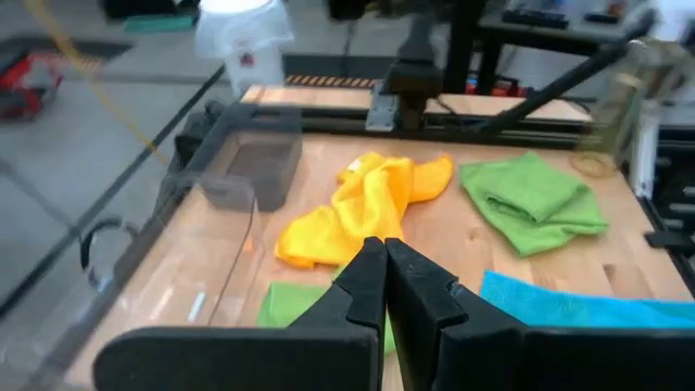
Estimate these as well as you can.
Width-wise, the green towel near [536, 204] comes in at 15.8 cm.
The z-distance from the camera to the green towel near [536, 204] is 50.5 cm.
